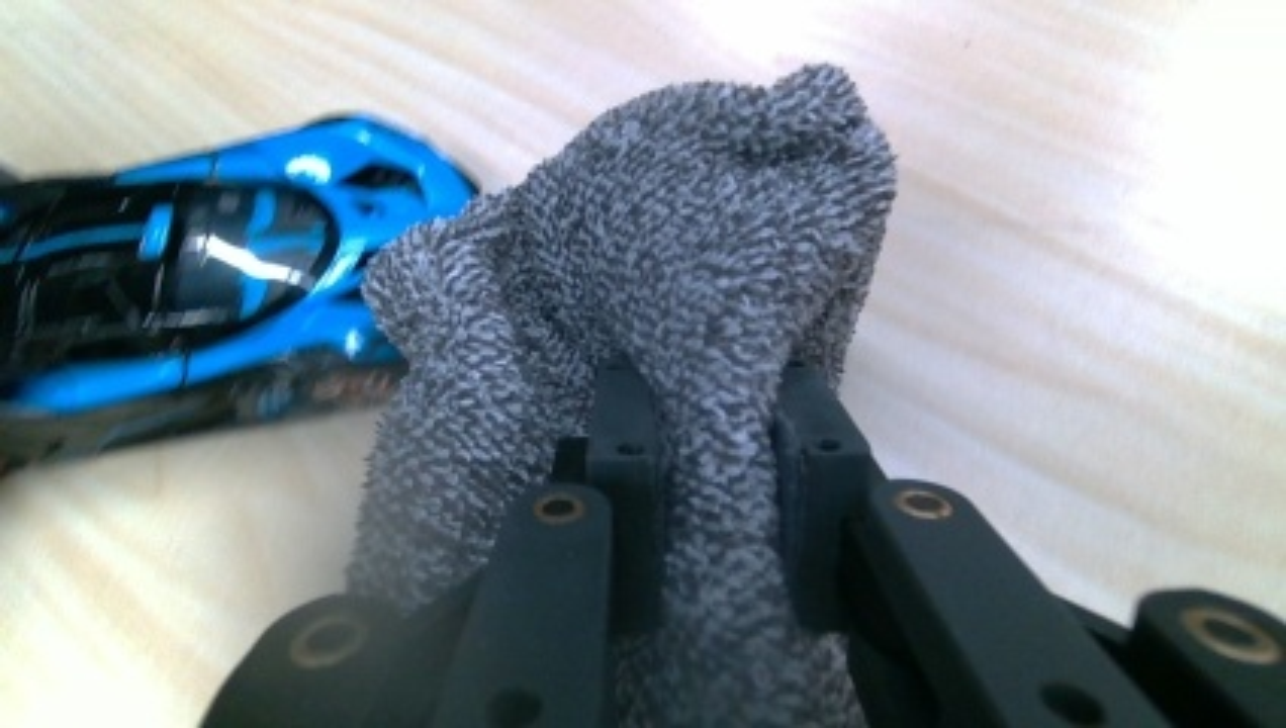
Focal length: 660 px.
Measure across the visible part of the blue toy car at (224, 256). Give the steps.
Physical span: about 6.4 cm
Edge pixels: (205, 154), (255, 420)
Span in the image = sqrt((255 - 205)^2 + (420 - 154)^2) = 271 px
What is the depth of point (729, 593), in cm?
7.0
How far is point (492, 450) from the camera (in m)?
0.082
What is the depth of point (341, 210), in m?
0.147
